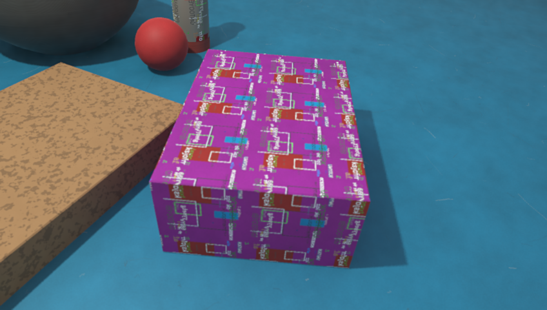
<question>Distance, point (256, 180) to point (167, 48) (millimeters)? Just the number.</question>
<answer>247</answer>
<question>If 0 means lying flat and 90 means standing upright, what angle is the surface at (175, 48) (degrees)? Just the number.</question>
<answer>78</answer>
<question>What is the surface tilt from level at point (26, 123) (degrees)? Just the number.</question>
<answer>0</answer>
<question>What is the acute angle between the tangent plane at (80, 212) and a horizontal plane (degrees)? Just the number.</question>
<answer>90</answer>
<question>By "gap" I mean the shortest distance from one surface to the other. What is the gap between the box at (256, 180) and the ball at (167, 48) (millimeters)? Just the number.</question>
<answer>75</answer>
